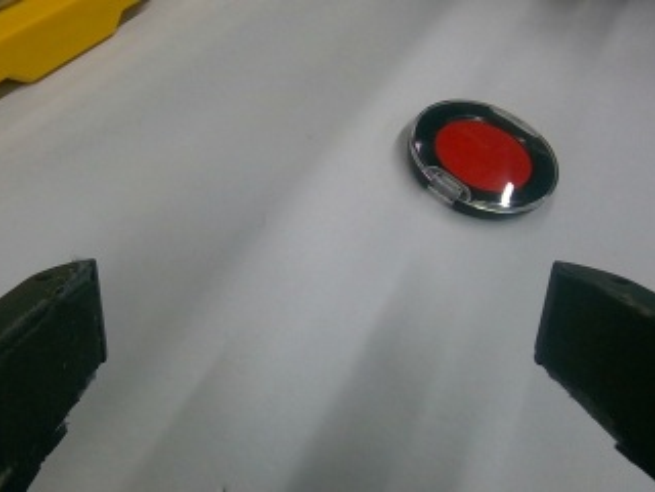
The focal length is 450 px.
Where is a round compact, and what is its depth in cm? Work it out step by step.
Location: (484, 158)
Edge pixels: (418, 117), (542, 200)
Size in pixels = √((542 − 418)² + (200 − 117)²) = 149 px
Actual size ≈ 6.0 cm
Distance from the camera = focal length × actual size / size in pixels = 450 × 6.0 / 149 = 18.1 cm
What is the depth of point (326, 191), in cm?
17.6
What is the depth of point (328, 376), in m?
0.136
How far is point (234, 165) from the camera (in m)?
0.179
